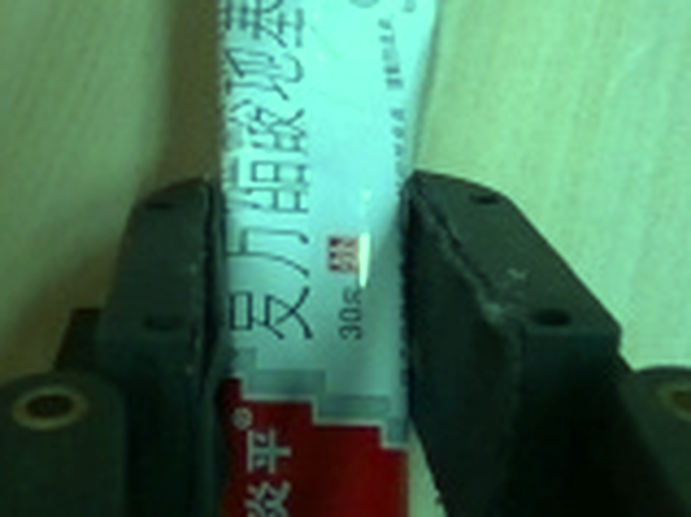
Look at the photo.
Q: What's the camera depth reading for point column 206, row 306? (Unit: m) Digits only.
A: 0.077
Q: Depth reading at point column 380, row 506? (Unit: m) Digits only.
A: 0.088
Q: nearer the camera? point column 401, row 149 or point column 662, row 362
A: point column 401, row 149
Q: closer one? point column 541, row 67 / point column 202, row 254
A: point column 202, row 254
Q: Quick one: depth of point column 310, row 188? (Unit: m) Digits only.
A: 0.091
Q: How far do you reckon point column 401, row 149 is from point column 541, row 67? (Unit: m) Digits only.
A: 0.036
